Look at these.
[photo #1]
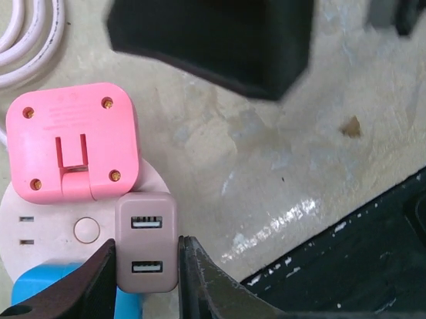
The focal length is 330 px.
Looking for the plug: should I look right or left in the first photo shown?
left

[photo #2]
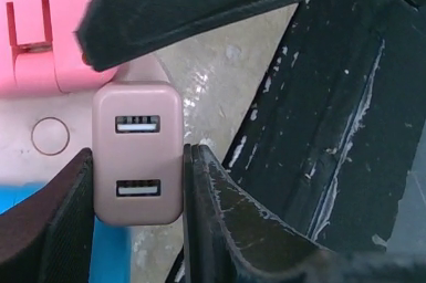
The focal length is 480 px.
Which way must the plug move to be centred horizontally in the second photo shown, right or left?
right

